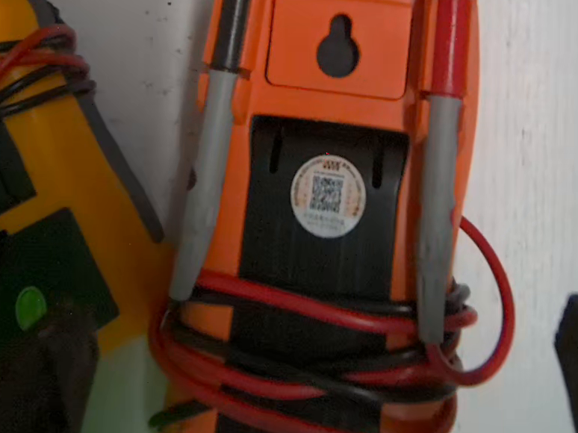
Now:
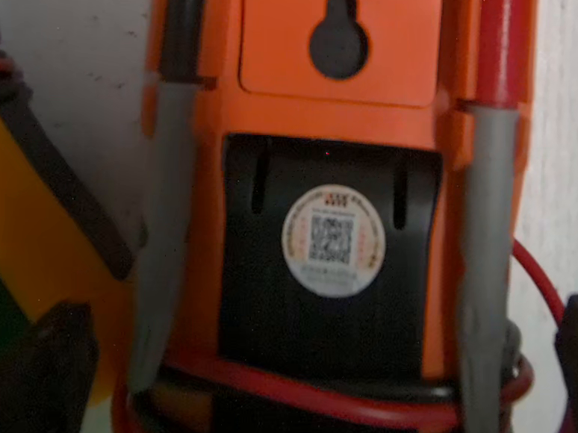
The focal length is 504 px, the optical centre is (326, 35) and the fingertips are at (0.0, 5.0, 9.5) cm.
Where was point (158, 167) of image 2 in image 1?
[205, 133]
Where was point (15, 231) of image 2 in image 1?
[87, 187]
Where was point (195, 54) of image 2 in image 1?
[238, 53]
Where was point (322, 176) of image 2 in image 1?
[322, 148]
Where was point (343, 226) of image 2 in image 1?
[335, 184]
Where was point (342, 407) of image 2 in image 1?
[330, 314]
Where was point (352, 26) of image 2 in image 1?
[347, 41]
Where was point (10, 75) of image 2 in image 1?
[85, 74]
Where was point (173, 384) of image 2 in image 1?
[203, 299]
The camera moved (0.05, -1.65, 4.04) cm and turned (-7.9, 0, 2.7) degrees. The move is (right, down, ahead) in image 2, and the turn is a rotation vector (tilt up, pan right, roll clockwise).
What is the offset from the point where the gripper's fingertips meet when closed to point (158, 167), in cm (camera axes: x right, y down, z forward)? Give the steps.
Same point in image 1: (205, 133)
Lens distortion: small
Corrected for the turn = (205, 133) rotated by (7.9, 0, -2.7) degrees = (210, 68)
Shift in y = 68 - 167 = -99 px
Pixels from centre = 68 - 35 = 33 px
Depth = (focal length * move down - pixels from centre * move ahead) / shift = (504 * (-1.65) - 33 * 4.04) / (-99) = (-831.6 - 133.32) / (-99) = -964.92 / (-99) = 9.7 cm
Right of the camera ~ -3.2 cm
Down from the camera ~ 2.4 cm
Offset = (right, down, depth) - fingertips = (-3.2, 2.4, 9.7) - (0.0, 5.0, 9.5) = (-3.2, -2.6, 0.2) cm
Between the fingers? no
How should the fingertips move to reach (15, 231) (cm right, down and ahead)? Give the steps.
Same point in image 1: (87, 187)
Lens distortion: small
Corrected for the turn = (87, 187) rotated by (7.9, 0, -2.7) degrees = (100, 124)
Shift in y = 124 - 231 = -107 px
Pixels from centre = 124 - 35 = 89 px
Depth = (focal length * move down - pixels from centre * move ahead) / shift = (504 * (-1.65) - 89 * 4.04) / (-107) = (-831.6 - 359.56) / (-107) = -1191.16 / (-107) = 11.1 cm
Right of the camera ~ -6.9 cm
Down from the camera ~ 4.1 cm
Offset = (right, down, depth) - fingertips = (-6.9, 4.1, 11.1) - (0.0, 5.0, 9.5) = (-6.9, -0.9, 1.6) cm
Between the fingers? no
